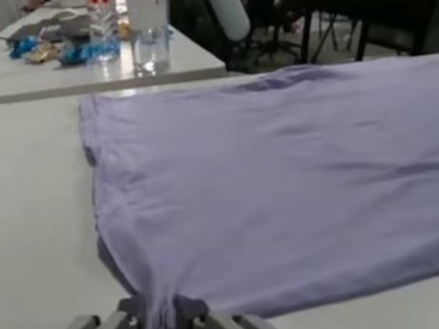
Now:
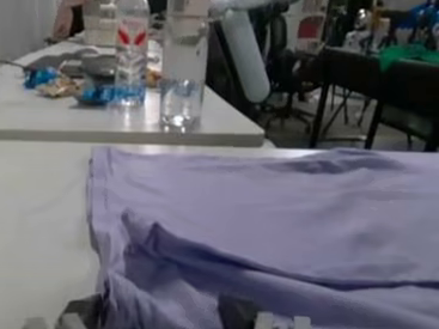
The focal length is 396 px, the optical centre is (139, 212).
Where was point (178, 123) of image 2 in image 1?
[150, 68]
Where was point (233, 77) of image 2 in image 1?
[212, 18]
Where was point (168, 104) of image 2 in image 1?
[138, 53]
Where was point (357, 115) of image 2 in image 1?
[345, 39]
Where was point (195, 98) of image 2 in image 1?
[161, 44]
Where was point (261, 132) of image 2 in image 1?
[222, 64]
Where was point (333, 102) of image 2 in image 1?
[320, 29]
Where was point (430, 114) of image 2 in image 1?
[411, 26]
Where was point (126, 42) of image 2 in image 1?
[94, 1]
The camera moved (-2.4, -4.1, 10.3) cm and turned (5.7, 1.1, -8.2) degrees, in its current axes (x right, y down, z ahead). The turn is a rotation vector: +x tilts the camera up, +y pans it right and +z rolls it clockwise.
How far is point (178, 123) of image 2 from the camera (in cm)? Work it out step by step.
In image 1: (150, 68)
Lens distortion: small
Corrected for the turn = (150, 68) rotated by (-5.7, -1.1, 8.2) degrees = (159, 114)
Disparity in x = 159 - 178 = -19 px
Pixels from centre = 159 - 139 = 20 px
Depth = (focal length · move right - pixels from centre · move ahead) / disparity = (396 · (-2.4) - 20 · 10.3) / (-19) = (-950.4 - 206) / (-19) = -1156.4 / (-19) = 60.9 cm
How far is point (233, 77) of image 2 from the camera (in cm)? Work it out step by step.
In image 1: (212, 18)
Lens distortion: small
Corrected for the turn = (212, 18) rotated by (-5.7, -1.1, 8.2) degrees = (224, 76)
Disparity in x = 224 - 233 = -9 px, too small to triangulate
Depth ≈ 217.2 cm
